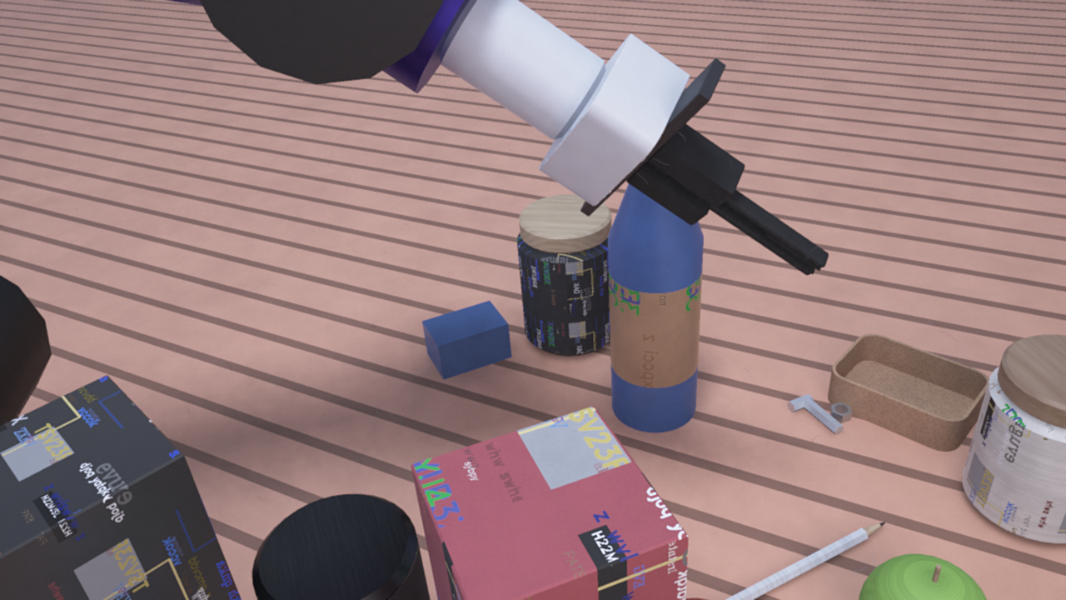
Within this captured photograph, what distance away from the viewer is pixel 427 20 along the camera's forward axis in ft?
1.179

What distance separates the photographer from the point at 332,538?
1.278 ft

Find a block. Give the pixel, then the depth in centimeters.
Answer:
(467,339), 65.0 centimeters

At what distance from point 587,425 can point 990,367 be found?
0.450m

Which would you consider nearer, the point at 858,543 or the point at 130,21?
the point at 858,543

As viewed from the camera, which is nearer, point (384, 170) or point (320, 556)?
point (320, 556)

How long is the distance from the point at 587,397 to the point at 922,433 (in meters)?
0.226

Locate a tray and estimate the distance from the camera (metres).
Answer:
(911, 386), 0.611 metres

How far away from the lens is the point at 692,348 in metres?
0.566

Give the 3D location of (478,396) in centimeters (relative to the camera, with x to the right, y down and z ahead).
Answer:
(-4.1, 7.2, 63.9)

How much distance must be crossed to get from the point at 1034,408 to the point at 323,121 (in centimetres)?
92.2

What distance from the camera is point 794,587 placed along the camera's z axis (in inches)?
18.92

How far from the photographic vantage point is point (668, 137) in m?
0.387

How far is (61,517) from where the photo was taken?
11.11 inches

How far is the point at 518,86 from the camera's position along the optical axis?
0.388 m

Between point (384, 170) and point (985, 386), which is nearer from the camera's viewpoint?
point (985, 386)

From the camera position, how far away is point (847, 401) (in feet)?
1.943

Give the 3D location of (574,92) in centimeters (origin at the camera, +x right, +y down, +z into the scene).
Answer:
(1.9, -9.3, 38.7)

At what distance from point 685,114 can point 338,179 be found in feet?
2.219
